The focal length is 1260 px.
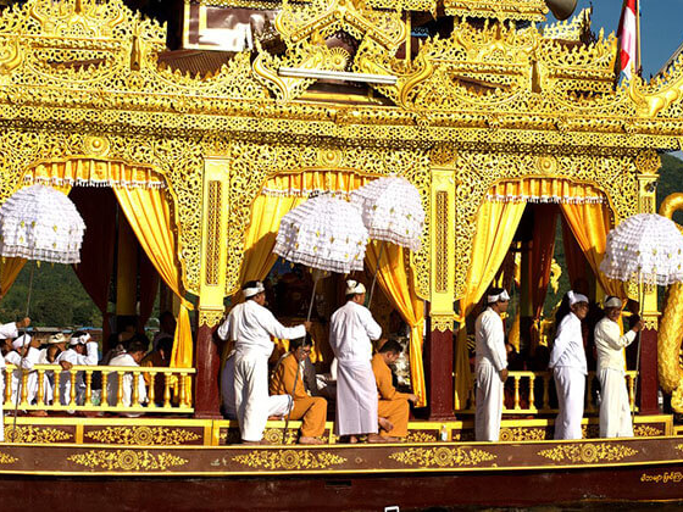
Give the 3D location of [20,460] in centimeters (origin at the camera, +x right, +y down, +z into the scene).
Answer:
(-265, 168, 1039)

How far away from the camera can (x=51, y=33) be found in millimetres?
13661

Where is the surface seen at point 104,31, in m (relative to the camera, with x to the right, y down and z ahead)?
(-2.58, -2.44, 13.70)

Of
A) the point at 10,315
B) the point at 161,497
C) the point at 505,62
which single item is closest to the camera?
the point at 161,497

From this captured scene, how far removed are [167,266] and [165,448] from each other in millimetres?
1744

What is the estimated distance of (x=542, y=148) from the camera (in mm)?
12127

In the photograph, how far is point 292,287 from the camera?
13.8 meters

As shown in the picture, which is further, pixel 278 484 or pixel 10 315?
pixel 10 315

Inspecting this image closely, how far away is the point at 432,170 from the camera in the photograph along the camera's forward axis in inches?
467

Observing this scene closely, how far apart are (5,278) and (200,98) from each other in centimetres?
233

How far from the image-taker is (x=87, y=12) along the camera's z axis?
45.1ft

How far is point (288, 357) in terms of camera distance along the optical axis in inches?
454

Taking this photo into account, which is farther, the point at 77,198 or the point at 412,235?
the point at 77,198

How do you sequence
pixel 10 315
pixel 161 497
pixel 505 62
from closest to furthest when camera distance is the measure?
pixel 161 497, pixel 505 62, pixel 10 315

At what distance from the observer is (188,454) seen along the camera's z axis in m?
10.6

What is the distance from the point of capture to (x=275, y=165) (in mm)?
11511

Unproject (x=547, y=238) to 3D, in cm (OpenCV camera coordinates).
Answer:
(242, -21, 1490)

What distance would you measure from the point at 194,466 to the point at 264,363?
1.07m

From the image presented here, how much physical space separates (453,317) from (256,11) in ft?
17.1

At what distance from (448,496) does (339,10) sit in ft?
14.9

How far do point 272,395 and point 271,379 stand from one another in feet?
1.00

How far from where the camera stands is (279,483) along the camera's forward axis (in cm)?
1090

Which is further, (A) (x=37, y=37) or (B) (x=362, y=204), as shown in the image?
(A) (x=37, y=37)
